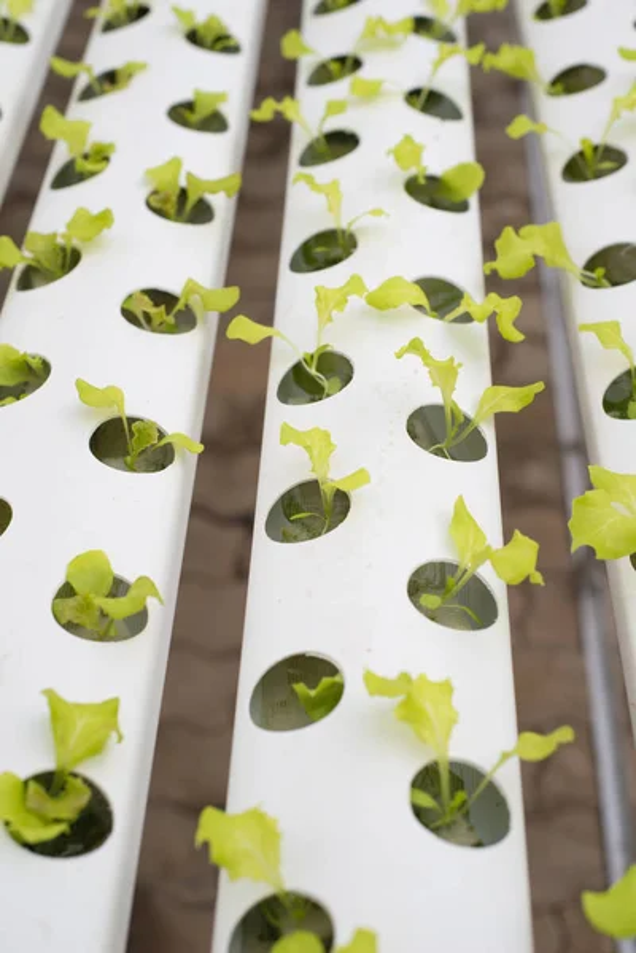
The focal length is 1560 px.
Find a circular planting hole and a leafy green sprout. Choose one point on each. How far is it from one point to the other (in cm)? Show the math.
Circular planting hole: at (80, 828), depth: about 44.6 cm
Leafy green sprout: at (438, 736), depth: about 44.3 cm
Offset across the image: about 10.5 cm
Depth offset = 44.6 - 44.3 = 0.3 cm
Total distance = sqrt(offset across the image^2 + depth offset^2) = sqrt(10.5^2 + 0.3^2) = 10.5 cm
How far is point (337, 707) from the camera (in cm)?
46.4
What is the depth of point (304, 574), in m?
0.499
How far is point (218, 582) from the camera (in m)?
0.568
